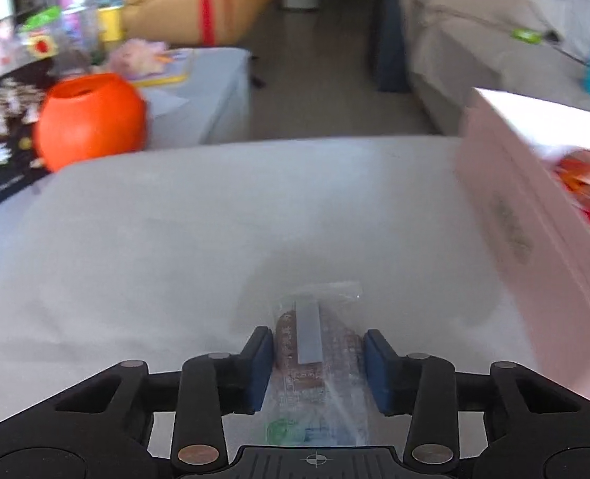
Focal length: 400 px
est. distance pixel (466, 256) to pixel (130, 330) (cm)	18.2
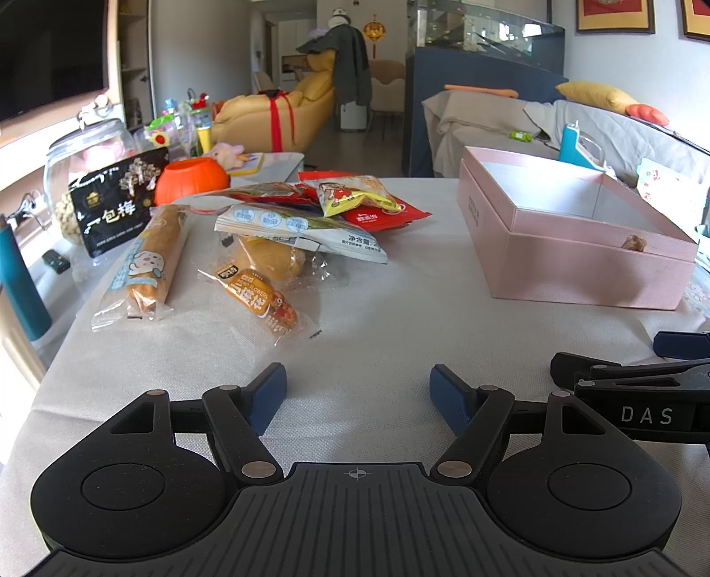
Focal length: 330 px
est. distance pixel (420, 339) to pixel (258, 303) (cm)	9.3
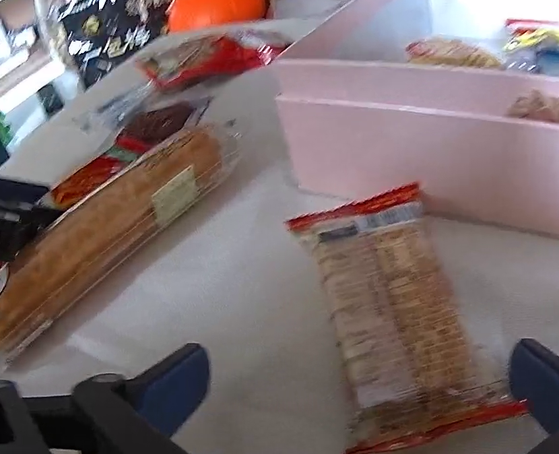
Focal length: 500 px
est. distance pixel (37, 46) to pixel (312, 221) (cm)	211.8
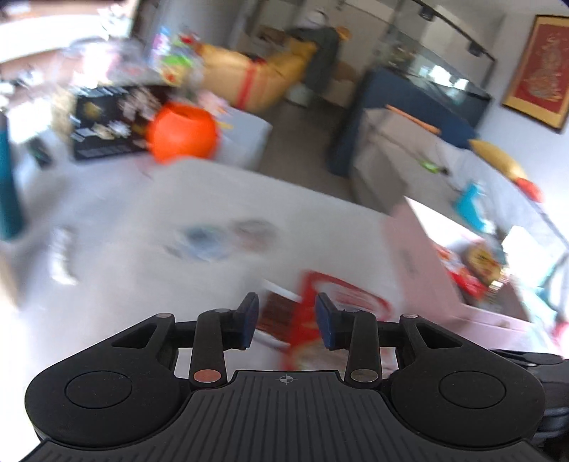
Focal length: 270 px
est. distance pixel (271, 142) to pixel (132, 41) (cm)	164.7
